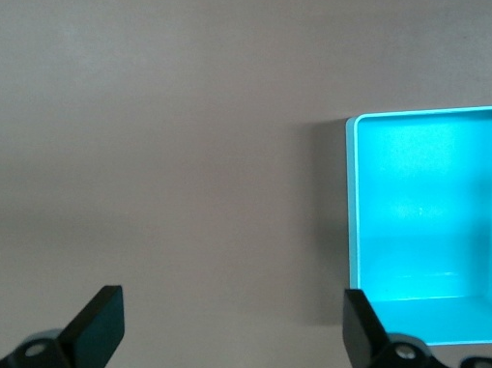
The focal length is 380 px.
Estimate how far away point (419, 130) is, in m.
0.552
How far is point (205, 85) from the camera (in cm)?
54.8
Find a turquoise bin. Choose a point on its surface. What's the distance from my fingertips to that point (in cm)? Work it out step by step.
Where the fingertips would meet: pixel (236, 295), depth ≈ 16.4 cm
Turquoise bin: pixel (447, 184), depth ≈ 56.4 cm
Forward = object depth − fingertip depth = 56.4 − 16.4 = 40.0 cm
Right of the fingertips ≈ 29.2 cm
Down from the fingertips ≈ -2.2 cm
Straight-line distance = √(forward² + right² + down²) = √(40.0² + 29.2² + (-2.2)²) = 49.6 cm
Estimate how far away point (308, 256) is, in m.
0.587
